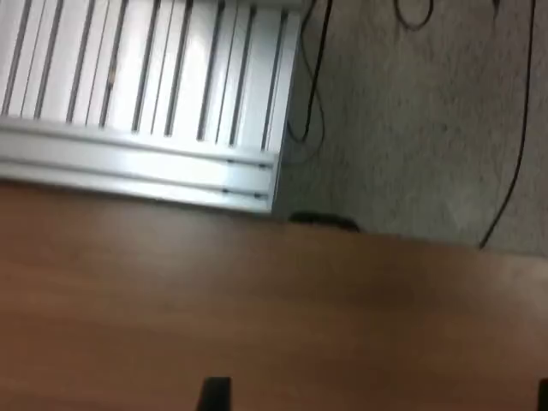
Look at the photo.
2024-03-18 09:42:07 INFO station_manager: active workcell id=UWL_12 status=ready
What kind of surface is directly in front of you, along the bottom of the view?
A brown, wood-look tabletop
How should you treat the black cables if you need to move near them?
Avoid snagging or pulling them
Depth reading at the slatted platform located at (145, 95)? Roughly is fine. Use a full sentence.
Relative to the camera, the slatted platform located at (145, 95) sits at a depth of 49 centimeters.
Which is closer: point (332, 131), point (86, 142)? Use a full sentence.
For point (332, 131) versus point (86, 142), closer to the camera is point (86, 142).
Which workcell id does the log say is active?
The active workcell id is UWL_12.
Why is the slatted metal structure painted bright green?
It isn't green; it's silvery
